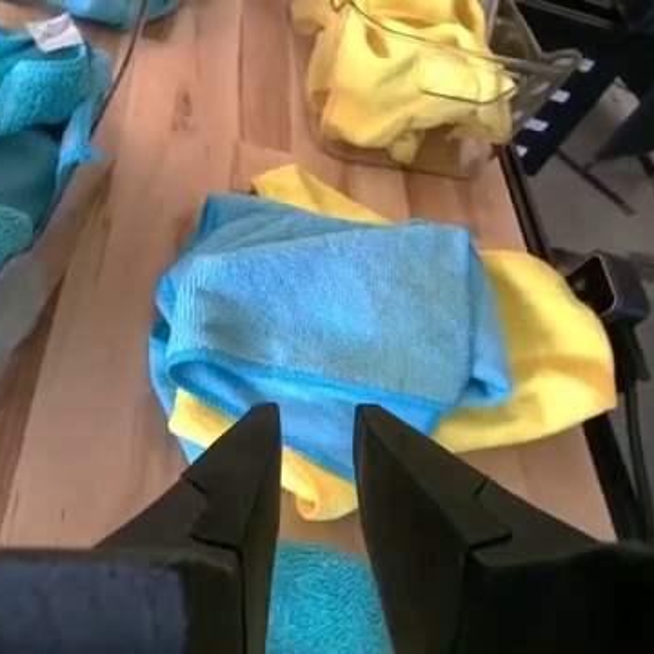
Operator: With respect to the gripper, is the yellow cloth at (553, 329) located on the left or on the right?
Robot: The yellow cloth at (553, 329)? right.
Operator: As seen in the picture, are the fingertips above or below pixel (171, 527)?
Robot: In the picture, the fingertips are above pixel (171, 527).
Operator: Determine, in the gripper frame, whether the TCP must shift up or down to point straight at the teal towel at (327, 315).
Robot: For pointing at the teal towel at (327, 315), the required vertical shift in the tool frame is down.
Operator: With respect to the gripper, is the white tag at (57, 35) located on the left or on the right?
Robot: The white tag at (57, 35)? left.
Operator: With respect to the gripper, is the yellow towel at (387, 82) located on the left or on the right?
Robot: The yellow towel at (387, 82)? right.
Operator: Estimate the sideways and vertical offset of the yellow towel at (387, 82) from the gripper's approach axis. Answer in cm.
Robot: In the gripper's own frame, pointing the fingers straight at the yellow towel at (387, 82) calls for a shift of 6.5 centimeters right and 7.8 centimeters up.
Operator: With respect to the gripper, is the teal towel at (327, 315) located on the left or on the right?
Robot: The teal towel at (327, 315)? right.
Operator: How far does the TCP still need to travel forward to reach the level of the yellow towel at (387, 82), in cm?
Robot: Around 31.7 centimeters forward.
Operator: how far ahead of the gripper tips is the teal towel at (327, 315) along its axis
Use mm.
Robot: I'd say 173 millimeters.
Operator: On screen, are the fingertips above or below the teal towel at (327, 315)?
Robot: In the image, the fingertips are below the teal towel at (327, 315).
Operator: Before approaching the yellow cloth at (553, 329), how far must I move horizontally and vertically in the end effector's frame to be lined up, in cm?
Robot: Move the gripper 15.1 centimeters right and 5.8 centimeters down.
